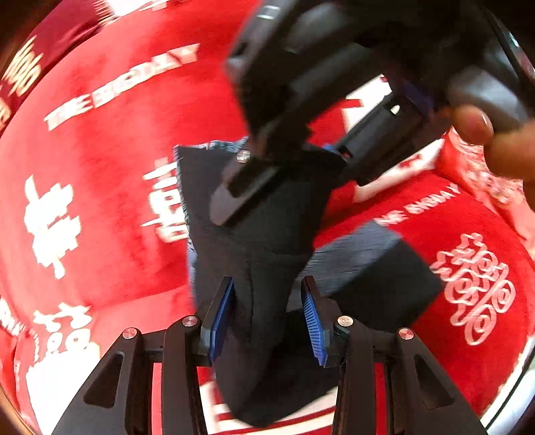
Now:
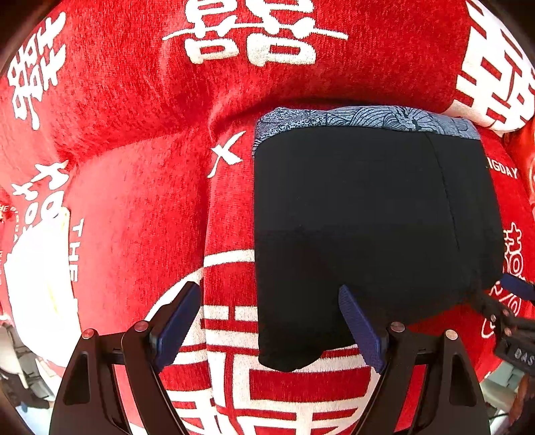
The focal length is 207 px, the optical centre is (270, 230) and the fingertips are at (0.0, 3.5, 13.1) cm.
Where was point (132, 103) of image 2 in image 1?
[136, 270]
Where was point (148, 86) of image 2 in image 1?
[143, 259]
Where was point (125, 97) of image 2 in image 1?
[130, 266]
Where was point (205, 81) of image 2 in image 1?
[182, 254]
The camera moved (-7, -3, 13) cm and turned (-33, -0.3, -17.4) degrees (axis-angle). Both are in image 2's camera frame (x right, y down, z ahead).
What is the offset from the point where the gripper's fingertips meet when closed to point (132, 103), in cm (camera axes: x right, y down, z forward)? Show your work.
Match in image 1: (136, 270)
Lens distortion: too large to triangulate
Depth ≈ 18.1 cm
Right of the camera ≈ -17.4 cm
Down from the camera ≈ -16.0 cm
Offset = (right, down, depth) - fingertips = (-17.4, -16.0, 18.1) - (0.0, 3.5, 13.1) = (-17.4, -19.5, 5.0) cm
If I closed now, would that point be between the fingertips? no
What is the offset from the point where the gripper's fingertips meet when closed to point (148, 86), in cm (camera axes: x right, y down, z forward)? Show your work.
Match in image 1: (143, 259)
Lens distortion: too large to triangulate
Depth ≈ 16.4 cm
Right of the camera ≈ -14.1 cm
Down from the camera ≈ -16.6 cm
Offset = (right, down, depth) - fingertips = (-14.1, -16.6, 16.4) - (0.0, 3.5, 13.1) = (-14.1, -20.1, 3.3) cm
If I closed now, would that point be between the fingertips? no
